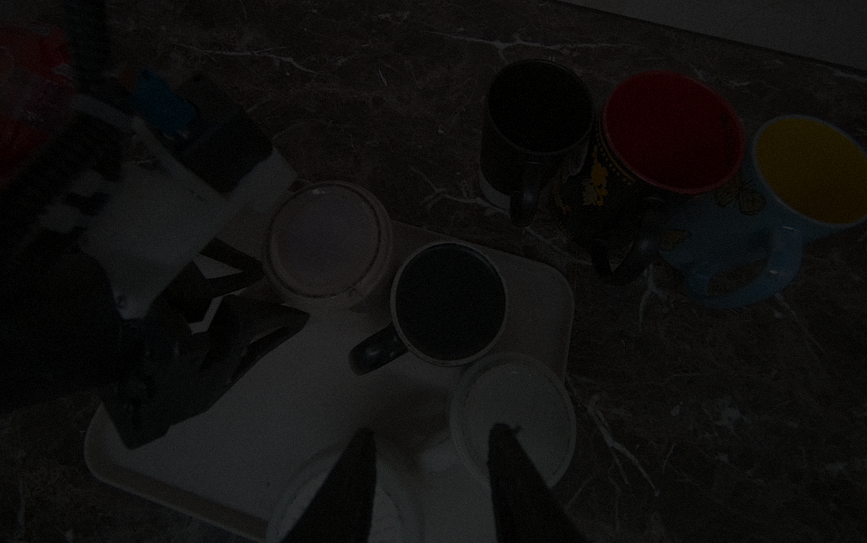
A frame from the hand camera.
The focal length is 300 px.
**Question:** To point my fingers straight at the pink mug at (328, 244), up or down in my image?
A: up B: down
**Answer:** A: up

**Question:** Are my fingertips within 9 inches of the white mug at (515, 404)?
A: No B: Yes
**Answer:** B: Yes

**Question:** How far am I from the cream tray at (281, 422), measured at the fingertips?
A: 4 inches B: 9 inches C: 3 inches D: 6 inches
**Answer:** B: 9 inches

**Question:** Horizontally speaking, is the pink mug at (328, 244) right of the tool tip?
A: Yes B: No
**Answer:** B: No

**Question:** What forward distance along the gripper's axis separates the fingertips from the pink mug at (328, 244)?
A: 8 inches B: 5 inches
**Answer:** B: 5 inches

